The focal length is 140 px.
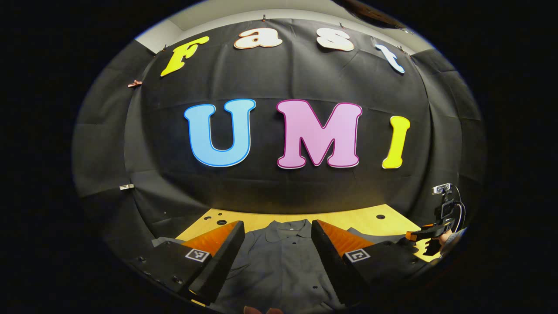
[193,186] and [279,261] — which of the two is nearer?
[279,261]

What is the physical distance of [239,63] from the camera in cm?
45.9

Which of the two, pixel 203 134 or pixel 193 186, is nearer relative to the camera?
pixel 203 134

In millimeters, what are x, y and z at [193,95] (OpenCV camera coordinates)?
(-385, -336, 487)

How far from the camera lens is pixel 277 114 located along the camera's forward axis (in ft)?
1.716

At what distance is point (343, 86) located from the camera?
1.571 ft

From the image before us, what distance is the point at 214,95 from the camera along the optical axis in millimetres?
494

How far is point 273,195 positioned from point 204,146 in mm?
405

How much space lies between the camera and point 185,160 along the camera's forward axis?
57.9 centimetres

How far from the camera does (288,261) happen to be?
360 mm

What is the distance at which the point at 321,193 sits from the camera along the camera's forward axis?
0.622 metres

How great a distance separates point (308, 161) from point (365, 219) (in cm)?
48.1

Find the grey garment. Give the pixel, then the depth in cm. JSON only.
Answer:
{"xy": [279, 261], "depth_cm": 36.5}

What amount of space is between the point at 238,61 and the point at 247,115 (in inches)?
12.12

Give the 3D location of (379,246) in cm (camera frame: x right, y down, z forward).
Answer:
(7.2, 6.9, 6.0)

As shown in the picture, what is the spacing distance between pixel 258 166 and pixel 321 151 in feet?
0.900

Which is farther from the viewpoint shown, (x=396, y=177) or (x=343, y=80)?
(x=396, y=177)

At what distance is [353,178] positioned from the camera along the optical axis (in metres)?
0.592
